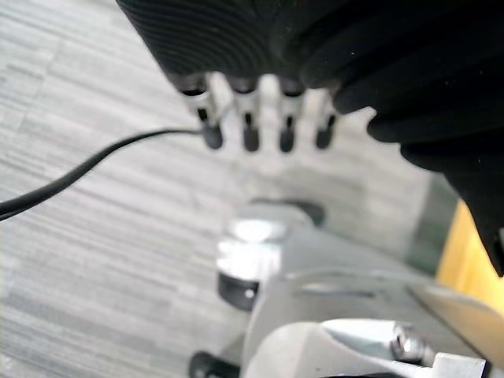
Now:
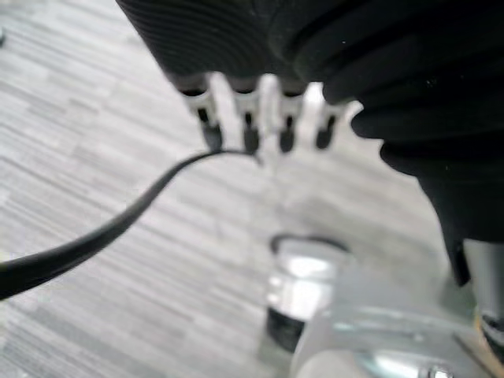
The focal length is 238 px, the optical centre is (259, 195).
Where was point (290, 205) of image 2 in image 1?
[265, 170]
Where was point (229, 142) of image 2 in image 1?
hidden
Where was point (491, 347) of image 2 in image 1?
moved
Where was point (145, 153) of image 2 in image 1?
[103, 123]
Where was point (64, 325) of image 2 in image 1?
[42, 308]
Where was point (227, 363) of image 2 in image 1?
[214, 324]
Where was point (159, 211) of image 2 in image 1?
[126, 185]
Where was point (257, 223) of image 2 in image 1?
[233, 190]
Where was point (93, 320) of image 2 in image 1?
[72, 300]
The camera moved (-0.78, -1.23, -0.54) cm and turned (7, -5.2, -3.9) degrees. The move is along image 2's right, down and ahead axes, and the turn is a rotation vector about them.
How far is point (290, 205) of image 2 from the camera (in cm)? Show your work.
Same point in image 1: (265, 170)
Lens distortion: small
Corrected for the turn = (265, 170) rotated by (-7, 5.2, 3.9) degrees = (287, 200)
Shift in y = 200 - 205 = -5 px, too small to triangulate
Depth by eye ~ 56.5 cm
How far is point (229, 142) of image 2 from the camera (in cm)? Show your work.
Same point in image 1: hidden, so can't triangulate
Depth by eye ~ 60.2 cm
